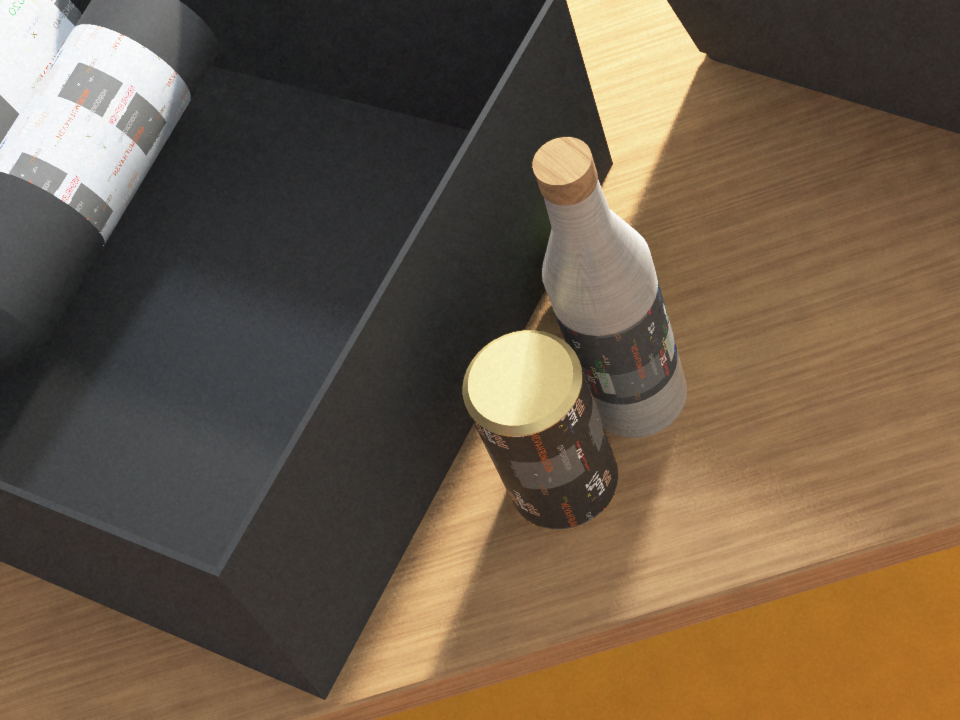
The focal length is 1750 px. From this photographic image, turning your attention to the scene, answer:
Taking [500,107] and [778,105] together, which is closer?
[500,107]

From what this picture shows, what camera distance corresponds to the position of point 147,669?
1039 millimetres

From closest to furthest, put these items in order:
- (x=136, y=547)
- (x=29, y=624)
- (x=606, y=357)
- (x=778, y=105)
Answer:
(x=136, y=547) → (x=606, y=357) → (x=29, y=624) → (x=778, y=105)

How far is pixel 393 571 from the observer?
3.386 ft

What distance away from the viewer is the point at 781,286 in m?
1.073

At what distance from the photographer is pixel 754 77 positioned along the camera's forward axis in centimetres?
116.3

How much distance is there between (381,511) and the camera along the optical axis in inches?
39.24

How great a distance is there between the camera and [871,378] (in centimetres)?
102.4

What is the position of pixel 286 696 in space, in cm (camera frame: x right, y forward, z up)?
(-11.2, 100.7, -19.4)

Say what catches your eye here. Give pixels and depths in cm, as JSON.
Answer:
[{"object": "can", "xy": [542, 429], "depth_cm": 92.1}]

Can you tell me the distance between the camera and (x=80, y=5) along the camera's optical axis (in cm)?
130.2

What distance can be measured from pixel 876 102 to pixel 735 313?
17.2cm

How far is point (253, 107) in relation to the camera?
125.5cm

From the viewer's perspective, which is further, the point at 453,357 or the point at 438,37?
the point at 438,37

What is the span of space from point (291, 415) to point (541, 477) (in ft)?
0.698

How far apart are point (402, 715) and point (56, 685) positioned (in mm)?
836

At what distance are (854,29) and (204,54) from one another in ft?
1.383

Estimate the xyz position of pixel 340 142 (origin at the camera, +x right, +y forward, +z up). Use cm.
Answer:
(-9.7, 121.7, 15.2)
